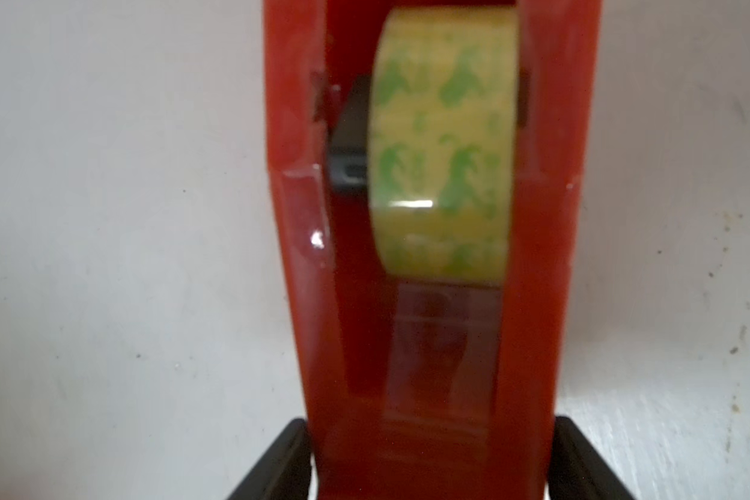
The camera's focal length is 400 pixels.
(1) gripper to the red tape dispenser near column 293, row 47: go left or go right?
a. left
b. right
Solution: a
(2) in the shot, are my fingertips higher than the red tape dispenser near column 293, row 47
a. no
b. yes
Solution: a
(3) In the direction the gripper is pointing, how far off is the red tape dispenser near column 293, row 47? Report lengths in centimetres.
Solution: 0.9 cm.
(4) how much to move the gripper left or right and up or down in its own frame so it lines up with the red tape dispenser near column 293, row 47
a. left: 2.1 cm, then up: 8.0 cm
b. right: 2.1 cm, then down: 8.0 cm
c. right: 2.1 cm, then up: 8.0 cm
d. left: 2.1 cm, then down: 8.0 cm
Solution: a
